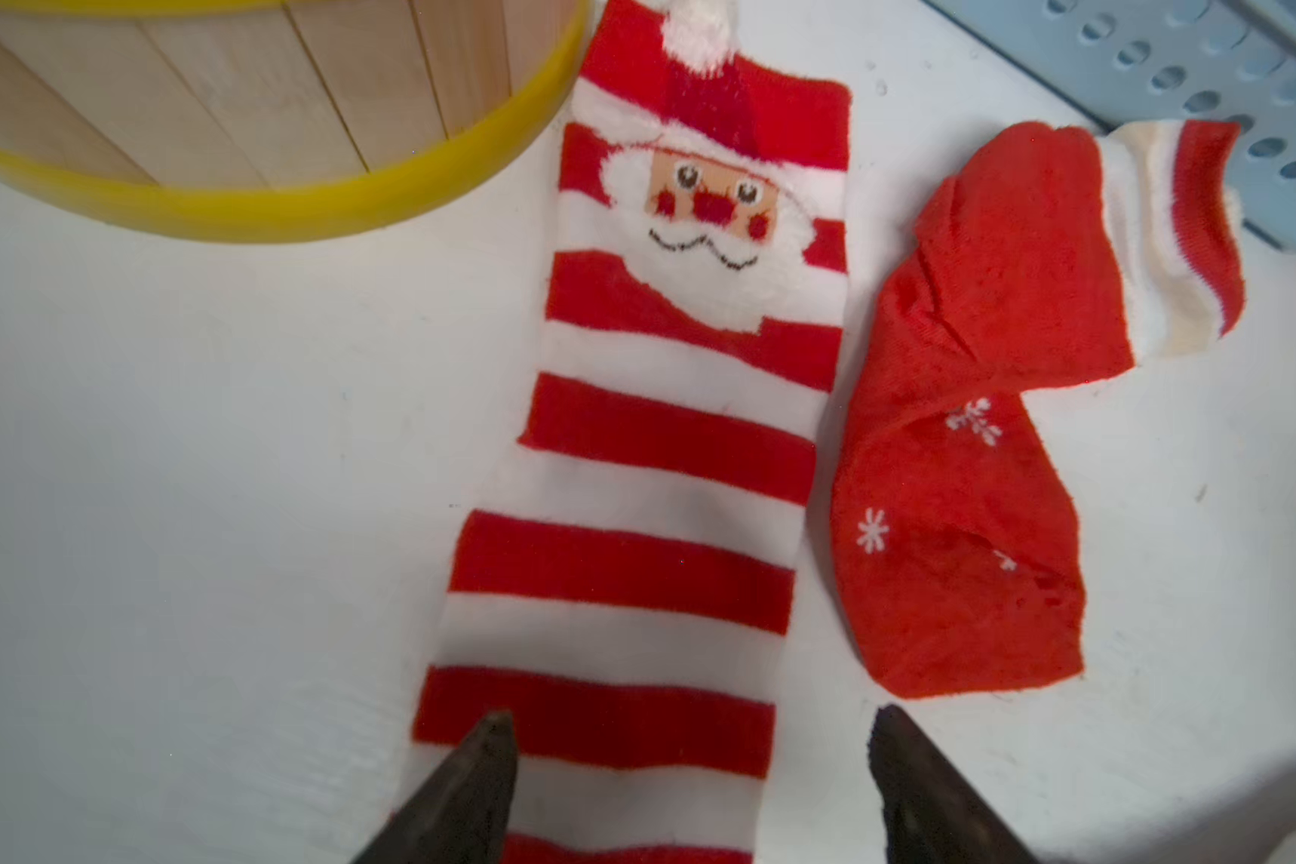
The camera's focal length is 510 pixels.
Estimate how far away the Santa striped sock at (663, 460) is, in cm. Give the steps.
True size ~ 7.0 cm
Edges: (520, 437), (810, 485)
Size in the image = sqrt((810 - 520)**2 + (485 - 437)**2) = 294 px
Depth = focal length * true size / size in the image = 510 * 7.0 / 294 = 12.1 cm
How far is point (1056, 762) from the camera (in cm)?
14.3
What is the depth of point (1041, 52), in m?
0.17
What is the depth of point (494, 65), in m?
0.11
